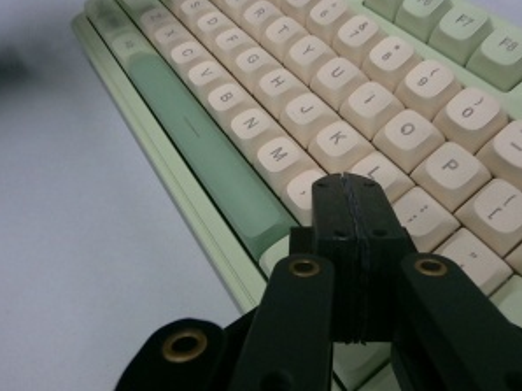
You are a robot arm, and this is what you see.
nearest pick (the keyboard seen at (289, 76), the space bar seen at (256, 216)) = space bar
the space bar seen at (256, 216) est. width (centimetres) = 1.8
